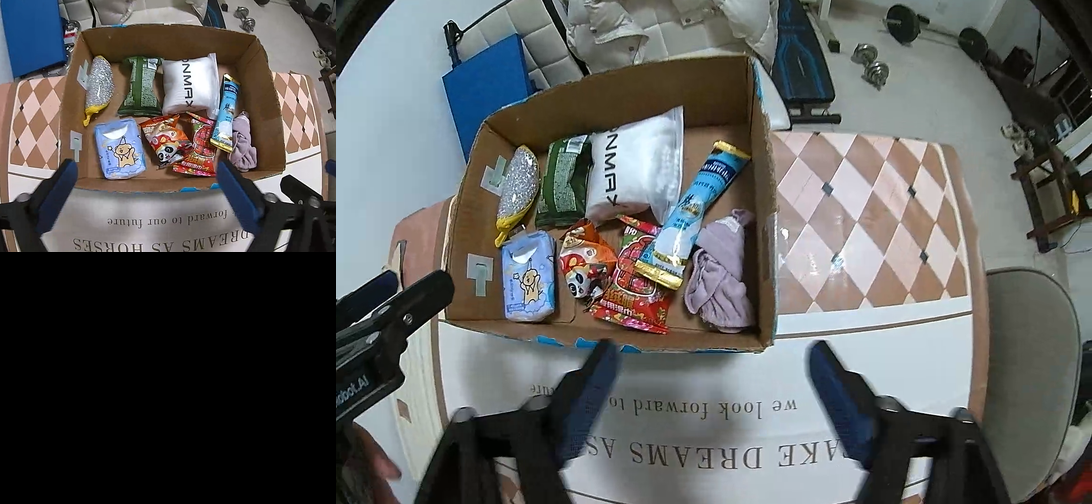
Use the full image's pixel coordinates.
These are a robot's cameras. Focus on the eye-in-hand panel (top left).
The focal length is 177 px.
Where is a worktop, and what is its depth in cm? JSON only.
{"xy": [145, 230], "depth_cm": 27.4}
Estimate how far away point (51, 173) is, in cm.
30.6
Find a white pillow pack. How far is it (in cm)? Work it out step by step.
Position in the image: (189, 86)
Edge pixels: (190, 111), (191, 59)
Size in pixels = sqrt((191 - 190)^2 + (111 - 59)^2) = 52 px
True size ≈ 9.3 cm
Depth = focal length * true size / size in pixels = 177 * 9.3 / 52 = 31.7 cm
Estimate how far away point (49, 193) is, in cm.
7.3
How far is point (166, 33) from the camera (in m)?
0.290
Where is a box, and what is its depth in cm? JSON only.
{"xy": [272, 115], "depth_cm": 24.6}
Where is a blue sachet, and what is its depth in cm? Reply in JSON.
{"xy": [226, 121], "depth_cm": 28.2}
